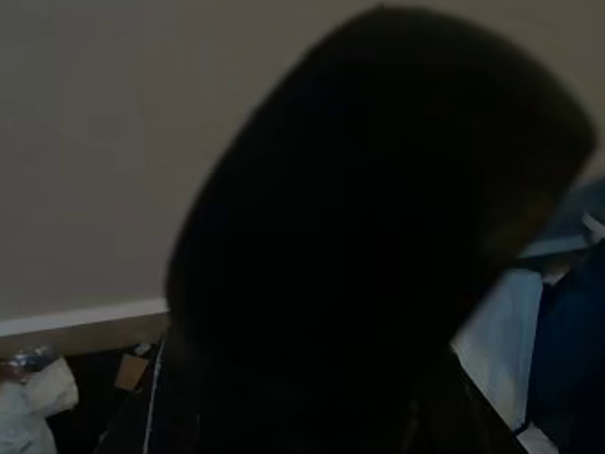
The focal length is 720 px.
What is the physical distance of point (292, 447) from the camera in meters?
0.074

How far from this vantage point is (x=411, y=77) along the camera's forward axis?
0.311ft

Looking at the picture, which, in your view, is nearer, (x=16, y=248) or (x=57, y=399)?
(x=16, y=248)

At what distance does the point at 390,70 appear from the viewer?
0.309 ft

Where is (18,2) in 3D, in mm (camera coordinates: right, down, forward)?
(-138, -109, 335)

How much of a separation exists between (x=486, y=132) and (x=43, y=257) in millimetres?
530

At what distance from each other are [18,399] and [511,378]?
50.5 centimetres

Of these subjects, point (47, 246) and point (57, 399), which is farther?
point (57, 399)

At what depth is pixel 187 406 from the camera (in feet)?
0.257

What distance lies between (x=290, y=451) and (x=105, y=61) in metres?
0.348

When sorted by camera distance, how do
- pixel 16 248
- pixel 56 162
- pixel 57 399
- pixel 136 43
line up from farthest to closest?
pixel 57 399
pixel 16 248
pixel 56 162
pixel 136 43

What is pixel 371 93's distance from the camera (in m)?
0.077

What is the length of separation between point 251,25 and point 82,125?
4.73 inches

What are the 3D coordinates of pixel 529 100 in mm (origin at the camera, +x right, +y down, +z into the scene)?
(24, -14, 80)

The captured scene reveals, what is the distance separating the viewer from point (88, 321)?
0.660 m

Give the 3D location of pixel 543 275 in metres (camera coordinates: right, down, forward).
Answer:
(0.264, 0.052, 0.829)

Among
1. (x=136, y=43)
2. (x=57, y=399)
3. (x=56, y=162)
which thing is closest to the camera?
(x=136, y=43)

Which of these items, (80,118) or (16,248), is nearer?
(80,118)

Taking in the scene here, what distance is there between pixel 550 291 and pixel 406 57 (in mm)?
748

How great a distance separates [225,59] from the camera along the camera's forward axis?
0.410m

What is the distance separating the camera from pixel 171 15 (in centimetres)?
37.0

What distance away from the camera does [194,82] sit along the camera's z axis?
1.376ft

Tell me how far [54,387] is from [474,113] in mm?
667
